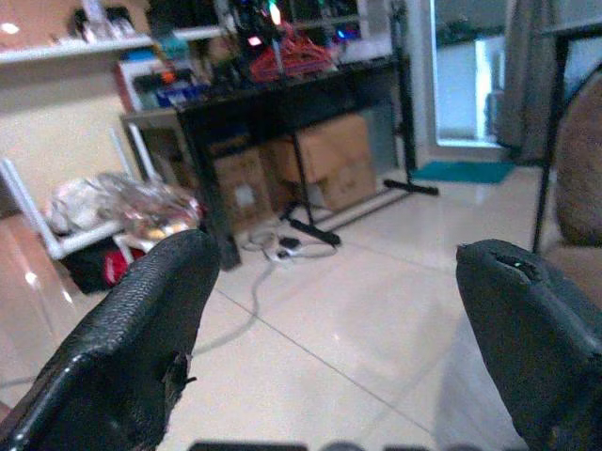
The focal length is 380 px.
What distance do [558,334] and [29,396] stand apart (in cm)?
8.1

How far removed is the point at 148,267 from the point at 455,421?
2.220 feet

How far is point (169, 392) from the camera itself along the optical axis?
0.069 metres

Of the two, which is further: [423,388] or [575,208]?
[423,388]

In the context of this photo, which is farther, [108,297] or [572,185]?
[572,185]

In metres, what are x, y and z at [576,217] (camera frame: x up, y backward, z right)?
(0.013, -0.645, 0.459)

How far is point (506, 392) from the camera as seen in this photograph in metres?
0.077

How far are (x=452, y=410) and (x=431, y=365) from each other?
12.99 inches

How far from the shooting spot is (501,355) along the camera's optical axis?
0.253 feet

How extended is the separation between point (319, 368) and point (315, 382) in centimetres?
4.7

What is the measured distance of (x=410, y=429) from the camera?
2.637 ft

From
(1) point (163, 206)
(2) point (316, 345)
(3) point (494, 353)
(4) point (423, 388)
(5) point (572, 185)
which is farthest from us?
(1) point (163, 206)

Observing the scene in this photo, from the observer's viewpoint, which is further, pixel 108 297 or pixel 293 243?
pixel 293 243

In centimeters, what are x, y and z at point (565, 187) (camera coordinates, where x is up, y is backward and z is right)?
(6.4, -64.3, 44.0)

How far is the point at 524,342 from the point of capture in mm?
70

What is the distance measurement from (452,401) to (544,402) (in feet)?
2.118

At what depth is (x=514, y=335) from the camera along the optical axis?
7.3cm

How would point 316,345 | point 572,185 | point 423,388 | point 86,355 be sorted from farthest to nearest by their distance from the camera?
point 316,345, point 423,388, point 572,185, point 86,355

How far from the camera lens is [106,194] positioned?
1.489 meters

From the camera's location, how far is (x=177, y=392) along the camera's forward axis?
0.072 m

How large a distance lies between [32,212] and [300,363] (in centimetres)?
116.7

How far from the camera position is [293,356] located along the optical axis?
1047 mm

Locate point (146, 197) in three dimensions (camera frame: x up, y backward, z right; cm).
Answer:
(9.5, -131.5, -54.6)
